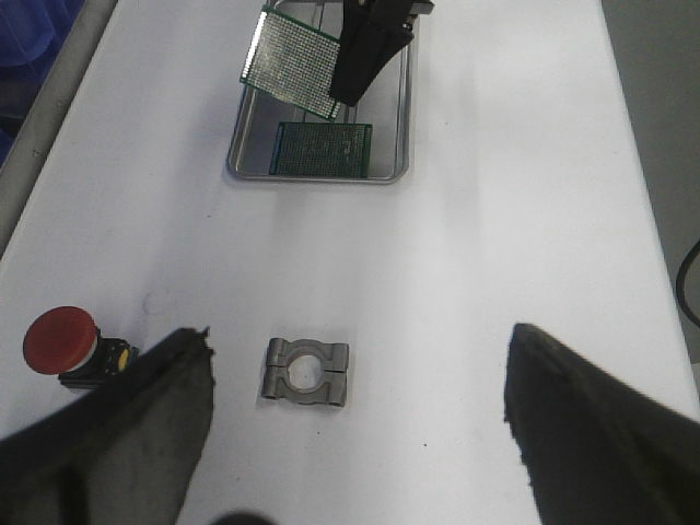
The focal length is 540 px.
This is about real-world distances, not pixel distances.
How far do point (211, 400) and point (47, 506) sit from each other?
6.2 cm

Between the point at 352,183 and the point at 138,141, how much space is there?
6.74 inches

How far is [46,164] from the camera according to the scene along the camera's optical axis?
1.354 feet

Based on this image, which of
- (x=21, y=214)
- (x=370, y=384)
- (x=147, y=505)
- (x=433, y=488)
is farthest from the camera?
(x=21, y=214)

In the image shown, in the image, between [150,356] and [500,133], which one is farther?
[500,133]

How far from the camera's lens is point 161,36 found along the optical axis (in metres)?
0.480

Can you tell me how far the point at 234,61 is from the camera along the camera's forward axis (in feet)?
1.536

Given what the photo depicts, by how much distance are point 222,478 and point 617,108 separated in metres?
0.398

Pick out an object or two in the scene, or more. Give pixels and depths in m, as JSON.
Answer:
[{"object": "grey clamp block", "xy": [307, 371], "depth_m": 0.339}, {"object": "red push button", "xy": [61, 345], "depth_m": 0.278}]

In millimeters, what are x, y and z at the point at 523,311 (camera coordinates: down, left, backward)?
(47, -114, -358)

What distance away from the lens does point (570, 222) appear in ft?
1.278

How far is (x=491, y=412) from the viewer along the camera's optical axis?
326 mm

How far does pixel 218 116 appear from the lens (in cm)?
43.8

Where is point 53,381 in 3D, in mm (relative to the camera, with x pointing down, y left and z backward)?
(87, 184, -337)

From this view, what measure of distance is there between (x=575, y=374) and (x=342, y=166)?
1.115 feet

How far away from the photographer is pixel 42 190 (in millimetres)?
402

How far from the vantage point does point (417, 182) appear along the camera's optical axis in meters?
0.414

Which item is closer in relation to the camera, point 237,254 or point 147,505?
point 147,505
